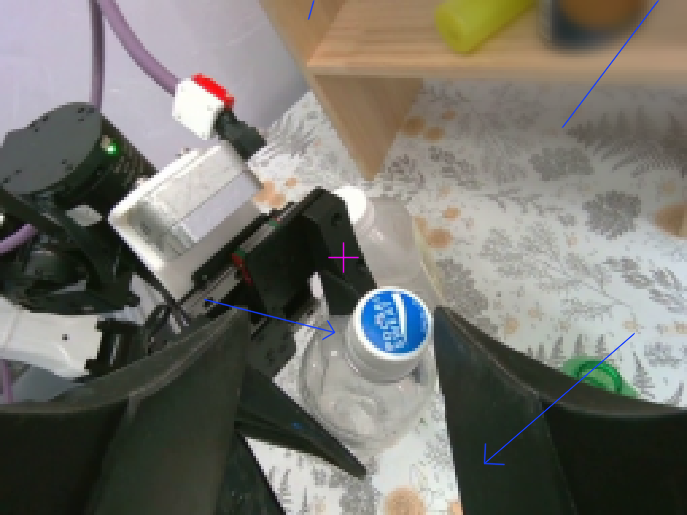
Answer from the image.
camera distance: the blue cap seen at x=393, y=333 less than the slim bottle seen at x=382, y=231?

Yes.

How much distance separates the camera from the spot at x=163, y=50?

0.64 meters.

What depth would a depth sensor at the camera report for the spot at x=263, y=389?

0.20 meters.

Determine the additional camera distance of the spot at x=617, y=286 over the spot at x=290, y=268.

0.21 meters.

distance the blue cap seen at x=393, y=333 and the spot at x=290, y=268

0.09 meters.

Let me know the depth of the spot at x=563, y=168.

0.52 meters.

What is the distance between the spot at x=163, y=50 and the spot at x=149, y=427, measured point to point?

0.71 meters.

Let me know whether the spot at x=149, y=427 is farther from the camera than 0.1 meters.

No.

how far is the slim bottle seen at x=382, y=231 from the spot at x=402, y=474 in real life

0.26 meters.

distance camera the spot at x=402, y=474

0.43 meters.

